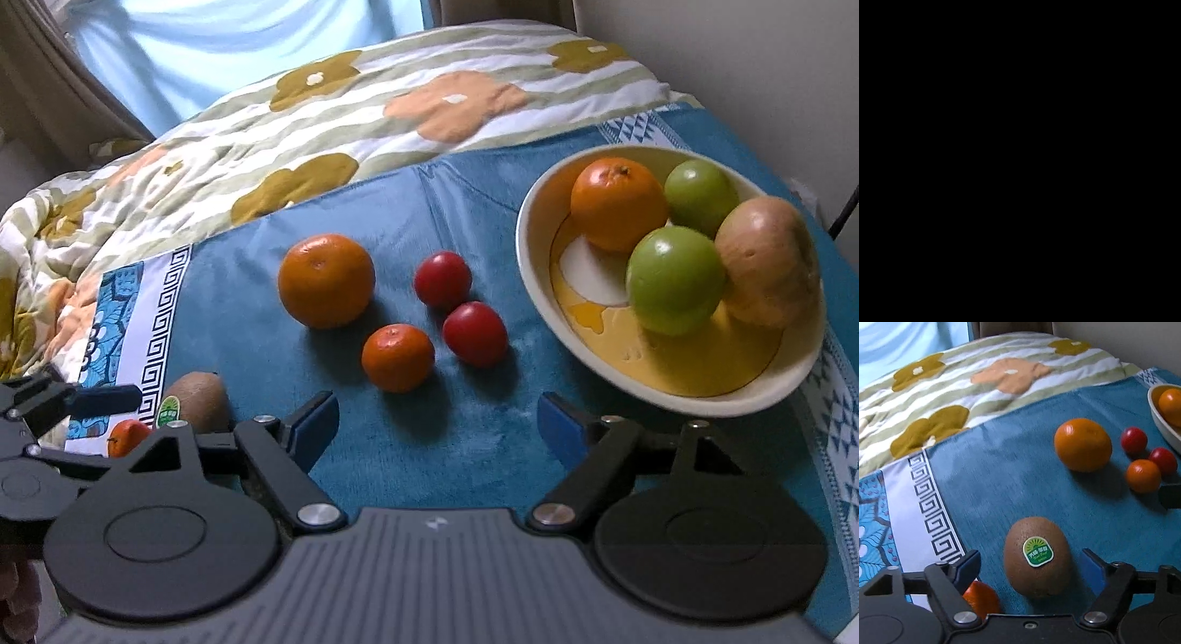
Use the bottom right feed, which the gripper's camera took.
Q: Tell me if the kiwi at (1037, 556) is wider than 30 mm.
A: yes
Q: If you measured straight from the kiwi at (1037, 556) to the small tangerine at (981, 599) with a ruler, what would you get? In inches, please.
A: 1.9 in
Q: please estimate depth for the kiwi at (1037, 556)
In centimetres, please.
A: 14.2 cm
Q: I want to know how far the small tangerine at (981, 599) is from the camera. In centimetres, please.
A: 13.9 cm
